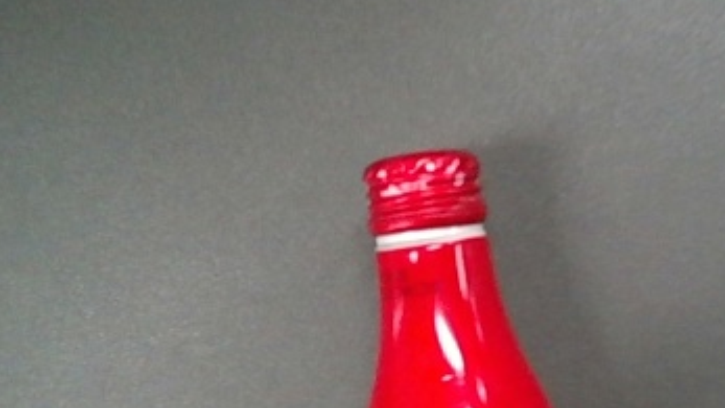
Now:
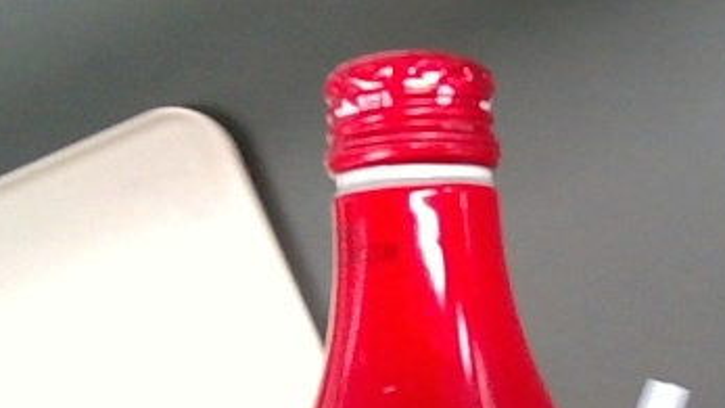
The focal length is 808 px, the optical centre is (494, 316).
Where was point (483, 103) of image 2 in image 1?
moved
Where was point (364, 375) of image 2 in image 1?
moved
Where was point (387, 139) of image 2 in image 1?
moved
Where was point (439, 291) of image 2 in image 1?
moved
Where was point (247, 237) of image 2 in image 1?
out of view
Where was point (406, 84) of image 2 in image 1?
moved
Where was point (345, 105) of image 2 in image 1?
moved
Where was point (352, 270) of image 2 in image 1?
moved
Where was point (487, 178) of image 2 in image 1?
moved
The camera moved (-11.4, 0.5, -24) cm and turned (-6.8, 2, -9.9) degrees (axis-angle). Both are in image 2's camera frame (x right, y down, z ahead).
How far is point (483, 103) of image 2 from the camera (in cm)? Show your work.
Match in image 1: it moved, so can't triangulate
Depth ≈ 12.8 cm
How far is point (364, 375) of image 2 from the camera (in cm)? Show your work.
Match in image 1: it moved, so can't triangulate
Depth ≈ 11.9 cm
